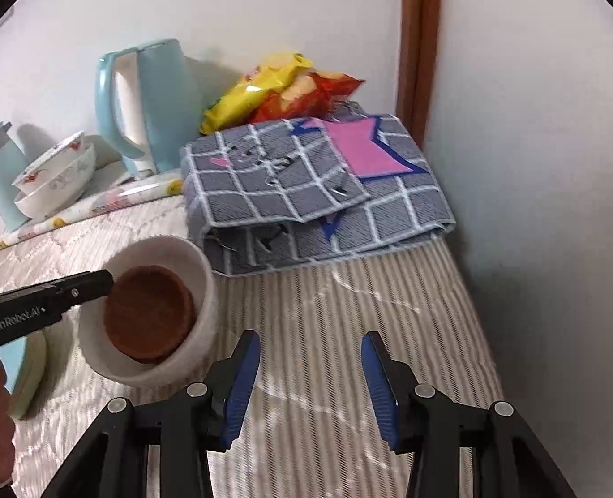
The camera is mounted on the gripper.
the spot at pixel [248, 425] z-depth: 165 mm
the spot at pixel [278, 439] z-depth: 158 mm
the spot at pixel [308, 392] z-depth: 181 mm
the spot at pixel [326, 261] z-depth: 256 mm
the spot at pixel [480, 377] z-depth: 175 mm
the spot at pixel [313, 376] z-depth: 189 mm
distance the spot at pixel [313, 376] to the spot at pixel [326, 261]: 107 mm
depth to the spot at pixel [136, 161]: 324 mm
